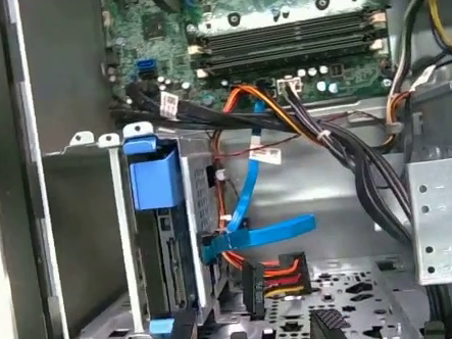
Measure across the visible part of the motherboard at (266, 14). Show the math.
Real size ≈ 24.1 cm
Opposite edges: (103, 14), (385, 14)
Size in pixels = 385 - 103 = 282 px
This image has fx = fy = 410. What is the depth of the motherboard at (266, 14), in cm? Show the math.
Distance from the camera = focal length · real size / size in pixels = 410 · 24.1 / 282 = 35.0 cm
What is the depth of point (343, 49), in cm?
32.2
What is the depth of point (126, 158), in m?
0.232
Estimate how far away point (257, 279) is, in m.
0.192
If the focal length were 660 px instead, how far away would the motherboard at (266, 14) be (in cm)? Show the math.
Distance from the camera = focal length · real size / size in pixels = 660 · 24.1 / 282 = 56.4 cm
